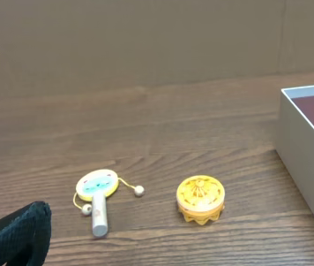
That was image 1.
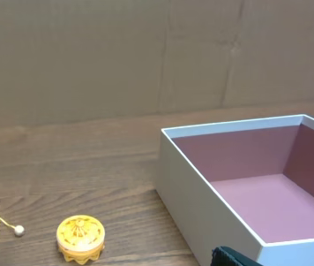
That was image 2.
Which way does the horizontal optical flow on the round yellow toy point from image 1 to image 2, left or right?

left

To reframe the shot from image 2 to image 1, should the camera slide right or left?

left

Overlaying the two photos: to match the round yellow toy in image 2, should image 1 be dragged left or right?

left

